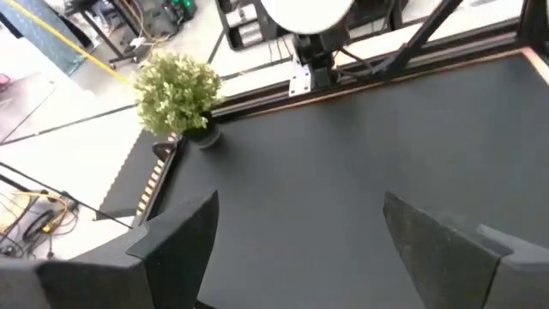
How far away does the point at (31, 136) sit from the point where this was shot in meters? 3.86 m.
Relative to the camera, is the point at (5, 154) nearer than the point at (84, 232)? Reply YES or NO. NO.
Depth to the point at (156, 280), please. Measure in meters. 0.06 m.
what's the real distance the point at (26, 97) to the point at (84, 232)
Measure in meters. 4.20 m.
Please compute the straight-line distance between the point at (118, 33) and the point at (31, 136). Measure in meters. 2.15 m.
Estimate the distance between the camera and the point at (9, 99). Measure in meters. 4.91 m.
